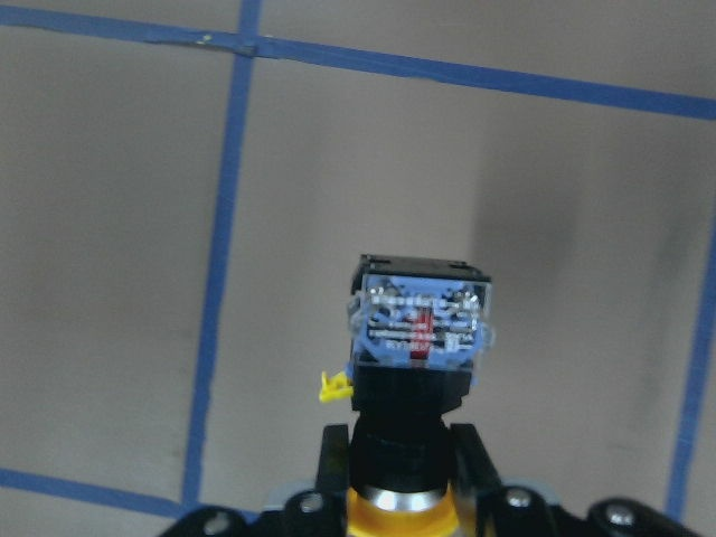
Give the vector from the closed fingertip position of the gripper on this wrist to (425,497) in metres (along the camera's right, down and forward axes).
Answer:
(0.005, 0.002, -0.023)

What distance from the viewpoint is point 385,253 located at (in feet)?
0.848

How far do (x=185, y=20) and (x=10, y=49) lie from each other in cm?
9.2

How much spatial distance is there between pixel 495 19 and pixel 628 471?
0.233 metres

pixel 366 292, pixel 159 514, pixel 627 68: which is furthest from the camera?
pixel 159 514

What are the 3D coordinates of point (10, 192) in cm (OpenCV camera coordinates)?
(-17.9, -4.0, 26.5)

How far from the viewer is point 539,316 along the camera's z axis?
25.7cm

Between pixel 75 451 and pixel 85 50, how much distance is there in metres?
0.206

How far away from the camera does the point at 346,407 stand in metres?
0.264

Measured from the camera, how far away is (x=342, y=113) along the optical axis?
25.6 centimetres

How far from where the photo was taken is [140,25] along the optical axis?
25.8 cm

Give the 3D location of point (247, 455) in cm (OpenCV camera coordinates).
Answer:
(-5.7, 9.6, 26.7)

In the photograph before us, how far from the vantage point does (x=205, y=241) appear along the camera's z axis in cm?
26.2

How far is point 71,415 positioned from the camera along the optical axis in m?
0.270

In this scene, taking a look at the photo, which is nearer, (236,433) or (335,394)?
(335,394)

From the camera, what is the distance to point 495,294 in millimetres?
257

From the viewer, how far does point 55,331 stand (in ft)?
0.880

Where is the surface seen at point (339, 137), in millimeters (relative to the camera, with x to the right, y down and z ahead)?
(-10, -66, 257)

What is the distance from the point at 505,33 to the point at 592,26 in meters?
0.042

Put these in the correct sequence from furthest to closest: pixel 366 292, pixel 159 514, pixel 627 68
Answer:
1. pixel 159 514
2. pixel 627 68
3. pixel 366 292

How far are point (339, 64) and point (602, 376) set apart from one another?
0.661ft

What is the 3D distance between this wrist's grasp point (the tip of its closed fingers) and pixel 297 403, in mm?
114

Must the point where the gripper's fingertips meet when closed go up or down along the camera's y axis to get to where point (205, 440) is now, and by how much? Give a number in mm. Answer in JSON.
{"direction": "down", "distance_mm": 30}

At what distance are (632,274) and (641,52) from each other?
0.107m

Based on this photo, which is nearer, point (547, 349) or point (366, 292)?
point (366, 292)

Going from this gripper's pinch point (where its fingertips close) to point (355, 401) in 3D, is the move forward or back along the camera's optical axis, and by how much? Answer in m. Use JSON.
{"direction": "back", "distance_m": 0.023}
